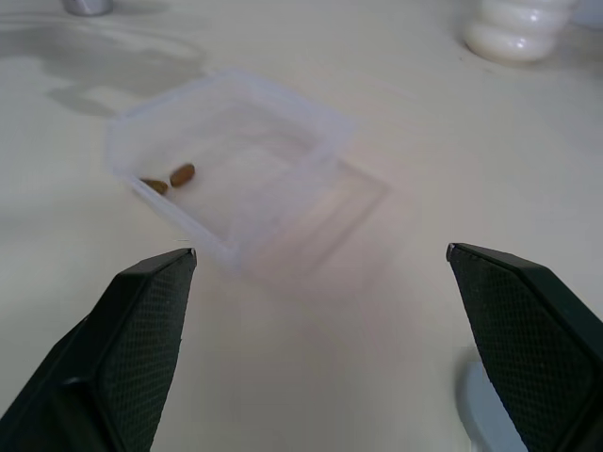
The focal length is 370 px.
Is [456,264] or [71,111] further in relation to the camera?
[71,111]

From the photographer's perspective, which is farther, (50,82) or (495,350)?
(50,82)

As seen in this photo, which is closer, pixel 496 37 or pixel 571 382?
pixel 571 382

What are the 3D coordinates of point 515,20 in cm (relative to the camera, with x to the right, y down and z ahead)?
(23.5, -22.2, 39.9)

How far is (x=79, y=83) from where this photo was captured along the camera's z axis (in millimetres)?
319

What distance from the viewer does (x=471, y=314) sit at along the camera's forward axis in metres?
0.092

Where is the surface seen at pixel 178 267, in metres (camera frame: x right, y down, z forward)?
(-0.029, 0.010, 0.091)

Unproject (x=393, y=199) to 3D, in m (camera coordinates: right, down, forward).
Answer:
(0.063, -0.017, 0.246)

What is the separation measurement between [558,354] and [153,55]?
40.3cm

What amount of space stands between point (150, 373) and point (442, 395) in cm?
12.5

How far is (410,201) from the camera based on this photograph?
246 mm

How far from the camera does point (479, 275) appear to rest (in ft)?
0.291

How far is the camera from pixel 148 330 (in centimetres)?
7.1

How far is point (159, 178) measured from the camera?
0.793ft

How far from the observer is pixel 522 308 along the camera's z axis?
7.1 centimetres

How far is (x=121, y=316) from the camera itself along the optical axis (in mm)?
64

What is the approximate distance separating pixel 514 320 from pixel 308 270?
0.133 metres

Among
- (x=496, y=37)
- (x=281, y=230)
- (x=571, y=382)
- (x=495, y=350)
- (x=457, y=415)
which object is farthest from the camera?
(x=496, y=37)

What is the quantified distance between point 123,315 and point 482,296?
7.6cm

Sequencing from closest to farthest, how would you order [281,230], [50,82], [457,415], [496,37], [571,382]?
[571,382], [457,415], [281,230], [50,82], [496,37]

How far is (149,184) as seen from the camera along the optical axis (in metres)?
0.234

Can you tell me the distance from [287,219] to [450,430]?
0.135 meters
